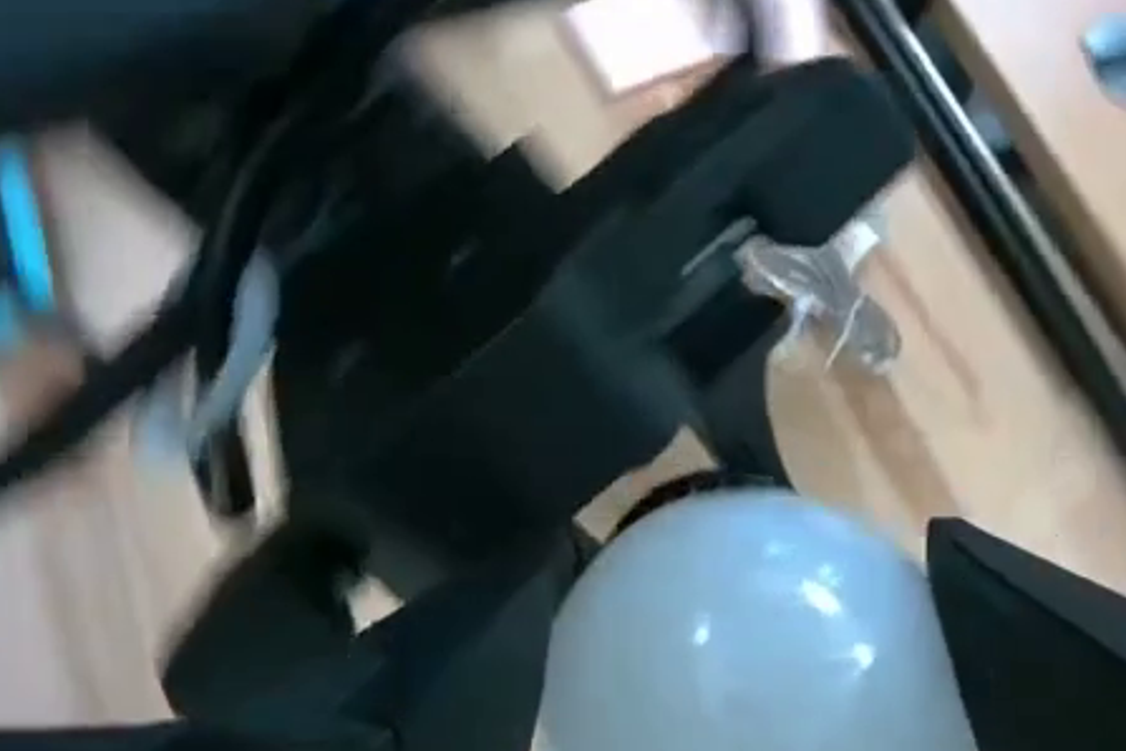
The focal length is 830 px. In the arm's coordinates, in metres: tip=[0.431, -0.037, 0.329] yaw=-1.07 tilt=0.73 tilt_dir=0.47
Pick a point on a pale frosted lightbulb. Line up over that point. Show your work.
Pale frosted lightbulb: at (756, 739)
Going straight down, the gripper lands at: (767, 565)
Error right in the picture ≈ -0.003 m
Error up in the picture ≈ -0.021 m
Picture right, in the arm's axes = (cos(yaw), sin(yaw)) = (cos(-1.07), sin(-1.07)) = (0.480, -0.877)
Picture up, in the arm's axes = (-sin(yaw), cos(yaw)) = (0.877, 0.480)
Move = error right * picture right + error up * picture up = -0.003 * (0.480, -0.877) + (-0.021) * (0.877, 0.480) = (-0.020, -0.007) m
New position = tip + move = (0.431, -0.037) + (-0.020, -0.007) = (0.411, -0.044) m
Distance to move = sqrt((-0.020)^2 + (-0.007)^2) = 0.021 m
Lined up to begin with (within 0.02 m)? 0.021 >= 0.02, so no
